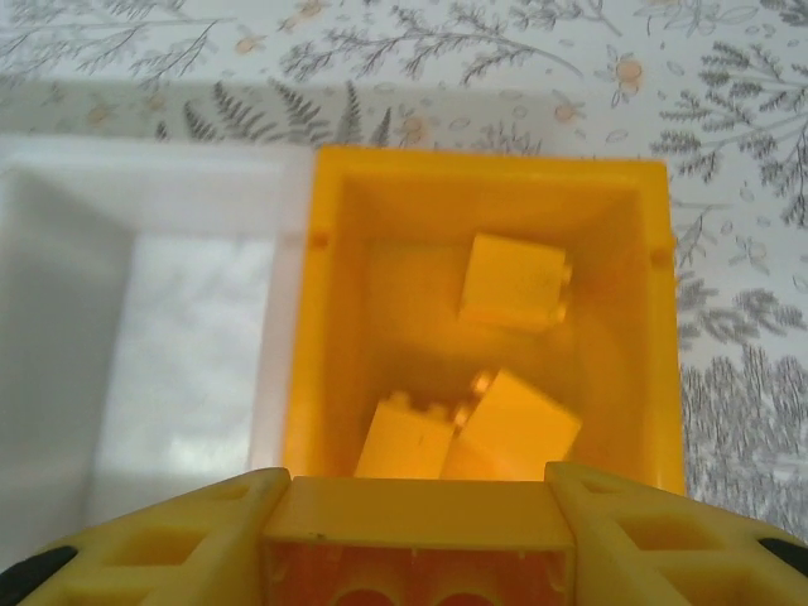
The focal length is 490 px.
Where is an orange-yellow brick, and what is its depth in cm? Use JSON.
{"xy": [410, 534], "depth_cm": 7.1}
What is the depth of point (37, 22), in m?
0.28
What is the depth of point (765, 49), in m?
0.26
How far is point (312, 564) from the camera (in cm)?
7.5
